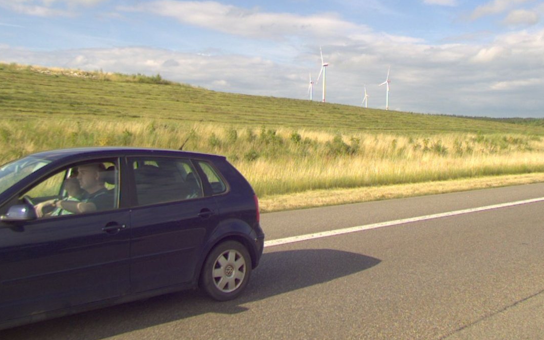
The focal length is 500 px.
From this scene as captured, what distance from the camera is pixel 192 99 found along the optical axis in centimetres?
5989

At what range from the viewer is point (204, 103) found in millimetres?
58421

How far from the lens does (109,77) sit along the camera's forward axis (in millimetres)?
75229

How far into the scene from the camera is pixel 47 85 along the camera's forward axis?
5242 centimetres

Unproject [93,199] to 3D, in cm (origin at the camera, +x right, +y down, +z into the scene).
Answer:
(-147, 23, 415)

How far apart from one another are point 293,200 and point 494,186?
9.23 meters

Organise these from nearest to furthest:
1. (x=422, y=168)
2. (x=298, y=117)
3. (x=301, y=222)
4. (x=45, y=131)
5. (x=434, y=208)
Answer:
1. (x=301, y=222)
2. (x=434, y=208)
3. (x=422, y=168)
4. (x=45, y=131)
5. (x=298, y=117)

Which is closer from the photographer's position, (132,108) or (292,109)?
(132,108)

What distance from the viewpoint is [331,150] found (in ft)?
111

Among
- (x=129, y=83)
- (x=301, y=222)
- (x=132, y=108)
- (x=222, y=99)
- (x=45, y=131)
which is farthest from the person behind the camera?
(x=129, y=83)

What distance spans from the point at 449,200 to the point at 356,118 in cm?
5909

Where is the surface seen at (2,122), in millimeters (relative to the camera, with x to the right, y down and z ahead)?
(-14965, -2554, 27744)

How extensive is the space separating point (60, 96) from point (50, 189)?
45.2 meters

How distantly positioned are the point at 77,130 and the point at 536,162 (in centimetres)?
2631

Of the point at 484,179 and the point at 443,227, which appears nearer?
the point at 443,227

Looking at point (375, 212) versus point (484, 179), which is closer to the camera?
point (375, 212)

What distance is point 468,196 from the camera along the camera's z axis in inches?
574

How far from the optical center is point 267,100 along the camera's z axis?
7853cm

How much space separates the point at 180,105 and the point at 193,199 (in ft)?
164

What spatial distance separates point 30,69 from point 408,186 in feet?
220

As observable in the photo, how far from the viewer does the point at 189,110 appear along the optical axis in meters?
51.0

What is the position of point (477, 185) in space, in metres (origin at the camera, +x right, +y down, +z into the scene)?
(7.26, 0.54, 17.71)

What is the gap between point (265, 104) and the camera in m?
67.9
